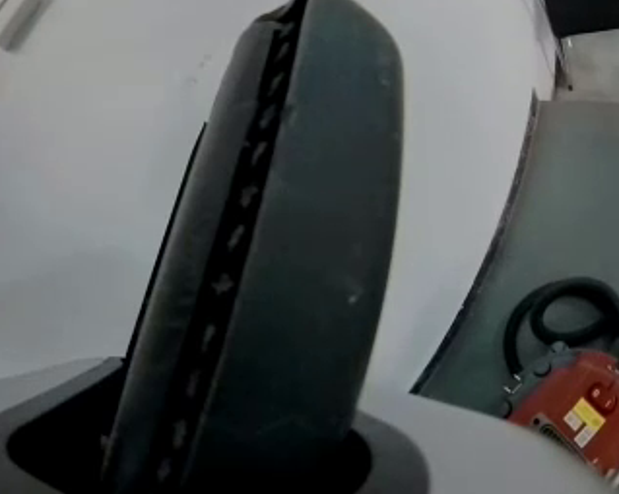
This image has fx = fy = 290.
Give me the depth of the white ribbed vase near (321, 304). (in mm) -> no white ribbed vase in view
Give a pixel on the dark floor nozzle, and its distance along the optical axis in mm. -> (288, 250), 64 mm
